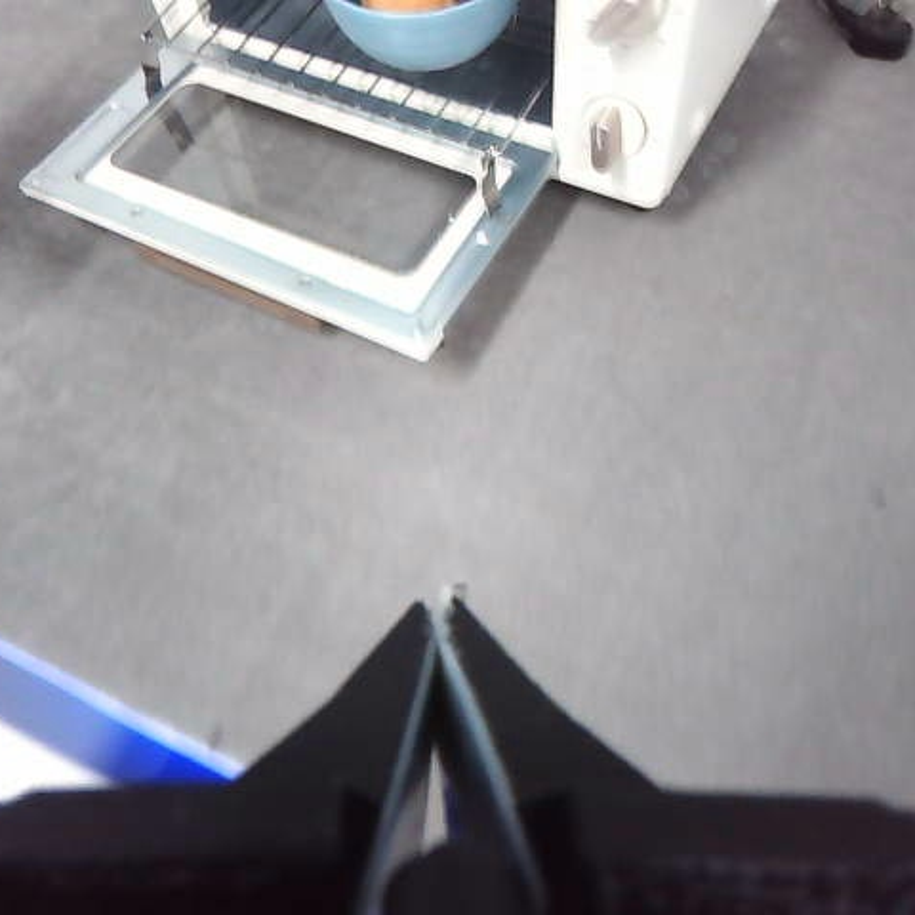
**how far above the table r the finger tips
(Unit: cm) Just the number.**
28.3

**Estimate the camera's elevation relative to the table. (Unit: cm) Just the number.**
41.3

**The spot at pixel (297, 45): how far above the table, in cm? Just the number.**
5.2

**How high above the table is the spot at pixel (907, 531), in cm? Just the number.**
0.0

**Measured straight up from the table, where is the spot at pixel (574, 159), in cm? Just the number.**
4.6

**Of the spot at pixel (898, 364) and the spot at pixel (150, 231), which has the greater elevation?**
spot at pixel (150, 231)

